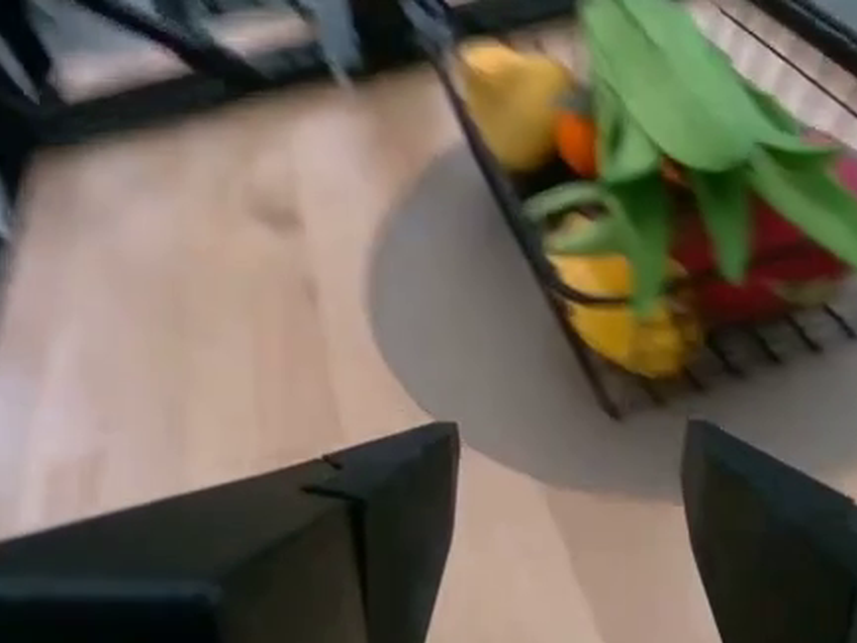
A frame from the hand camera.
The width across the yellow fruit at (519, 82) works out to 5.9 centimeters.
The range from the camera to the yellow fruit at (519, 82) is 39.3 centimeters.
